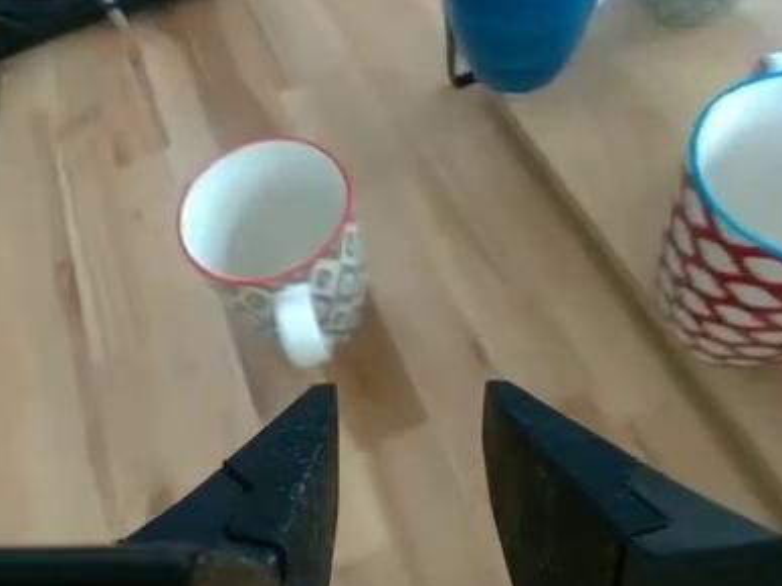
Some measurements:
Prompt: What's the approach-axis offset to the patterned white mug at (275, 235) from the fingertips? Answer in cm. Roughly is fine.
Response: 25

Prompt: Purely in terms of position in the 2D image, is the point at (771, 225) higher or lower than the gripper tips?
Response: higher

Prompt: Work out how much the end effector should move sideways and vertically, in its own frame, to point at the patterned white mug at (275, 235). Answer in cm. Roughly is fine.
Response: 5 to the left and 4 down

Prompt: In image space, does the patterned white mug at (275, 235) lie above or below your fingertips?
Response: above

